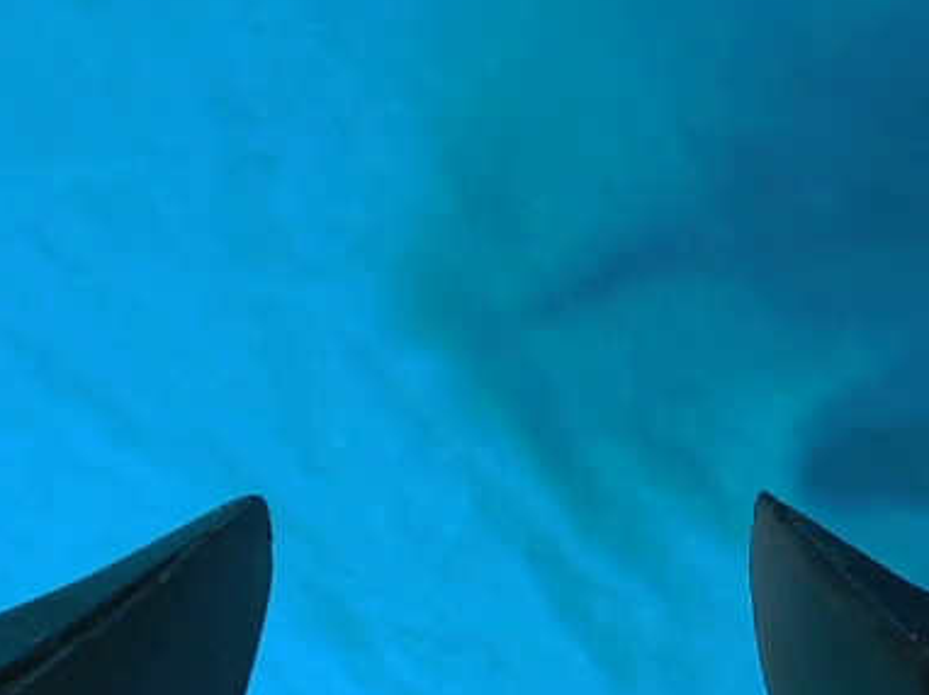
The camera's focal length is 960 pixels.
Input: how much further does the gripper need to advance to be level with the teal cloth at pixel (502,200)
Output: 0.04 metres more.
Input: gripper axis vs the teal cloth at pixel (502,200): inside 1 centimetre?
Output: No
